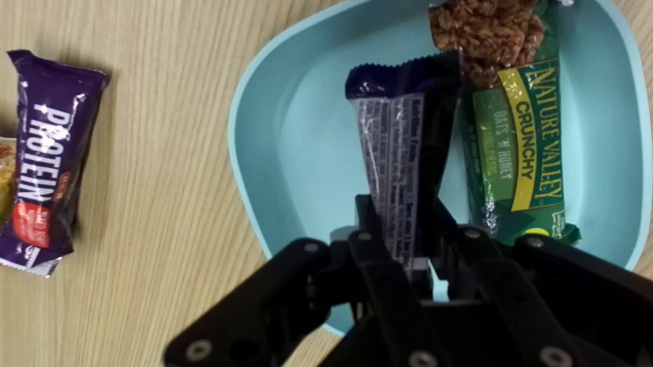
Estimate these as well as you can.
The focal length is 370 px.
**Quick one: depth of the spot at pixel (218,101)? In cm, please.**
21.5 centimetres, roughly.

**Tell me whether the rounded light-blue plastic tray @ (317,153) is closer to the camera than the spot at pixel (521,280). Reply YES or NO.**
NO

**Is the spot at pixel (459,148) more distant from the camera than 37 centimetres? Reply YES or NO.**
NO

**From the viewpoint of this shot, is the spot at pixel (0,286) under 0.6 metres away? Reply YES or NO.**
YES

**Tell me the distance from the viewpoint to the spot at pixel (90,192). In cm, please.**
I'd estimate 25.3 centimetres.

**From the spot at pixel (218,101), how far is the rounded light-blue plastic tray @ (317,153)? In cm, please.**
Roughly 6.5 centimetres.

